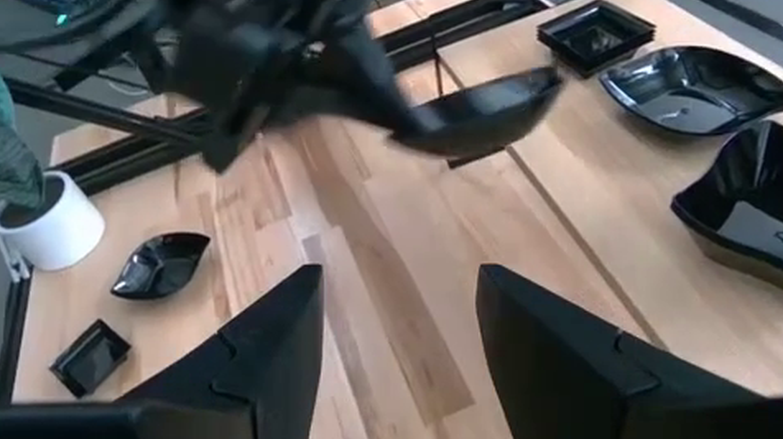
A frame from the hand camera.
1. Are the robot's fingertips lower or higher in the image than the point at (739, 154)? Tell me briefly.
In the image, the robot's fingertips appear lower than the point at (739, 154).
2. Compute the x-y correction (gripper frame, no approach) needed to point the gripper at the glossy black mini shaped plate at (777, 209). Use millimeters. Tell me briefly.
Shift 219 millimeters to the right and 54 millimeters down.
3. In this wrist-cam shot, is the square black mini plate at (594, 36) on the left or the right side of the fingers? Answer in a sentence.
Aligning the TCP with the square black mini plate at (594, 36) requires a shift to the right.
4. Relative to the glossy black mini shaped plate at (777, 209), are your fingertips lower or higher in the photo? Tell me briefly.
The fingertips are lower in the photo.
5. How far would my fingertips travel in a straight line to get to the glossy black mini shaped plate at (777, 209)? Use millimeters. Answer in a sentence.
The distance separating the glossy black mini shaped plate at (777, 209) from the fingertips is 283 millimeters.
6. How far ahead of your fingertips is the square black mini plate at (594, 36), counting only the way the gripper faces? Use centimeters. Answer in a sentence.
The square black mini plate at (594, 36) lies ahead of the gripper tips, along the gripper axis, by 33.8 centimeters.
